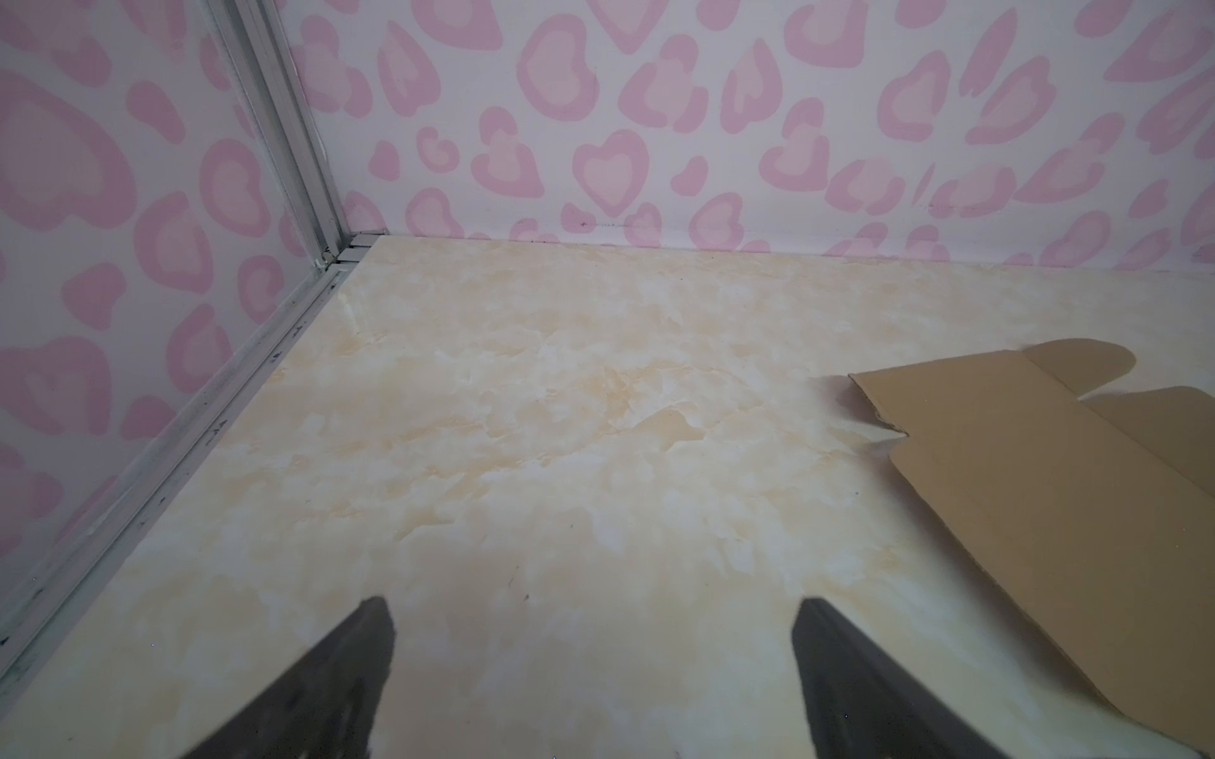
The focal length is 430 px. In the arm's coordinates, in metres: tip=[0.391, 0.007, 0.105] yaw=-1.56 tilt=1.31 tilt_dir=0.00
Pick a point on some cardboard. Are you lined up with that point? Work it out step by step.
Cardboard: pixel (1069, 488)
Going straight down, the gripper lands at: (577, 734)
Offset right in the picture ≈ 0.281 m
Offset up in the picture ≈ 0.103 m
Picture right, in the arm's axes = (cos(yaw), sin(yaw)) = (cos(-1.56), sin(-1.56)) = (0.011, -1.000)
Picture up, in the arm's axes = (-sin(yaw), cos(yaw)) = (1.000, 0.011)
Move = offset right × picture right + offset up × picture up = 0.281 × (0.011, -1.000) + 0.103 × (1.000, 0.011) = (0.106, -0.280) m
Target = tip + move = (0.391, 0.007) + (0.106, -0.280) = (0.497, -0.273) m
Length of the move = √(0.106² + (-0.280)²) = 0.299 m
Lined up (within 0.02 m)? 0.299 ≥ 0.02, so no
